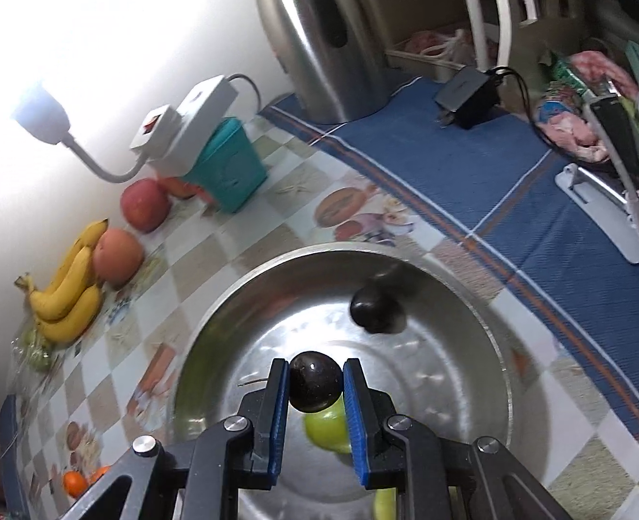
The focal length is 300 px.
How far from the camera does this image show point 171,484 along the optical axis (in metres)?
0.056

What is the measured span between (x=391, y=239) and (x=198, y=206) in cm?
25.7

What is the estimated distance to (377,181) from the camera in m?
0.275

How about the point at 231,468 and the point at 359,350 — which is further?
the point at 359,350

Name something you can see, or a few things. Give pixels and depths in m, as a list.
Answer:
- black charger (469, 95): 0.248 m
- dark round fruit (315, 381): 0.115 m
- blue cloth (484, 176): 0.238 m
- steel kettle (319, 40): 0.273 m
- steel bowl (227, 307): 0.217 m

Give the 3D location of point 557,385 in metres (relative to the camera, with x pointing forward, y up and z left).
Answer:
(0.132, -0.074, -0.154)

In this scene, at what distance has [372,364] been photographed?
0.188 metres

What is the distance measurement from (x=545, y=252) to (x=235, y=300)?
0.801ft

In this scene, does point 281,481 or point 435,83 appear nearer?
point 281,481

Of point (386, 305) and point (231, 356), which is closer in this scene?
point (386, 305)

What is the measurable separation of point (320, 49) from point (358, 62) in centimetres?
4.8

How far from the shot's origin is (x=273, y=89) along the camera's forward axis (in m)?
0.442

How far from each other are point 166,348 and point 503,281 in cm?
30.0

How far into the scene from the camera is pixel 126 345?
27.8 centimetres

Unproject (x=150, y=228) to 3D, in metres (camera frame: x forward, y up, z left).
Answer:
(0.370, 0.050, 0.237)

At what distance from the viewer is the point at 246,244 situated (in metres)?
0.289

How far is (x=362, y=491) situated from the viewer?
5.59 inches

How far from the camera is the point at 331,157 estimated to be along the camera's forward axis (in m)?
0.317
